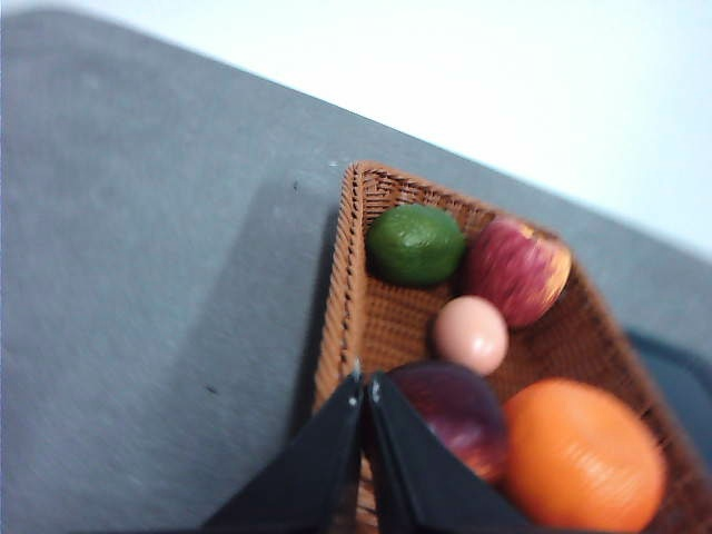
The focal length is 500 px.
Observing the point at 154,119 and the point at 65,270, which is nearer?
the point at 65,270

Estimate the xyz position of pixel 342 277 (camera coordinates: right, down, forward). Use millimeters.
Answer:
(-14, 6, 255)

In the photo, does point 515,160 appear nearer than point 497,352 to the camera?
No

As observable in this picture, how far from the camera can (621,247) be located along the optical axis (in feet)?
2.274

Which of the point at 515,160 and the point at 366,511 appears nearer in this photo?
the point at 366,511

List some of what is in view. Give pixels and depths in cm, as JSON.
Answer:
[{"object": "basket", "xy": [385, 323], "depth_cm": 32.8}, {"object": "pale egg", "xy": [472, 336], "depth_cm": 29.5}, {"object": "red apple", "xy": [518, 272], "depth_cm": 34.0}, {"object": "dark purple fruit", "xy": [456, 414], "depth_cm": 20.0}]

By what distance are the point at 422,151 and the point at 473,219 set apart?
0.300 meters

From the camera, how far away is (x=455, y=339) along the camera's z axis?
297 millimetres

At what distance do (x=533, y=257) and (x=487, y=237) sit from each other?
3.5cm

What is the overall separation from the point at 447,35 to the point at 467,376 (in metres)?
0.555

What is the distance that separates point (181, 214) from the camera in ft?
1.173

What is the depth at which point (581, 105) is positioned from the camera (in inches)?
27.41

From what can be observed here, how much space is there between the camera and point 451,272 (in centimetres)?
36.7

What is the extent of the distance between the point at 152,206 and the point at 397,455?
1.036ft

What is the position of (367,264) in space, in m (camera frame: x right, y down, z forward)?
(-0.002, -0.002, 0.357)

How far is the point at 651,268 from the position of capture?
0.670m

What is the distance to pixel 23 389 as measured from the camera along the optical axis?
213mm

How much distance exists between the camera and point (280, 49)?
665 mm
